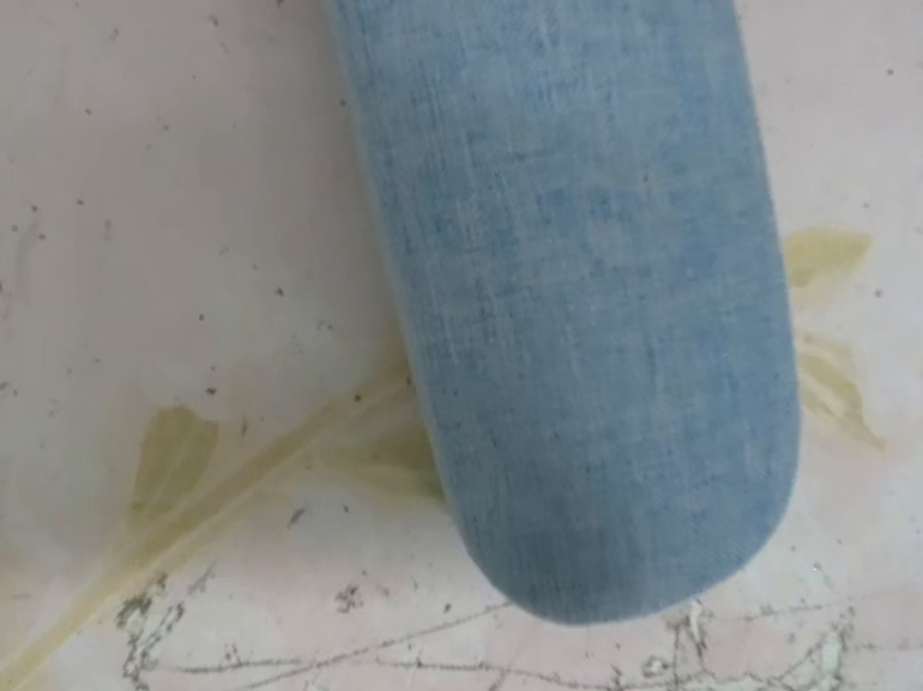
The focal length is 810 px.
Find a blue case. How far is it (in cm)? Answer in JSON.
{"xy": [542, 152], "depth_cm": 11.3}
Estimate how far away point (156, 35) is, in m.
0.141
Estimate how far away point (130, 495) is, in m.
0.141
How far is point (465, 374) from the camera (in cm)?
11.8
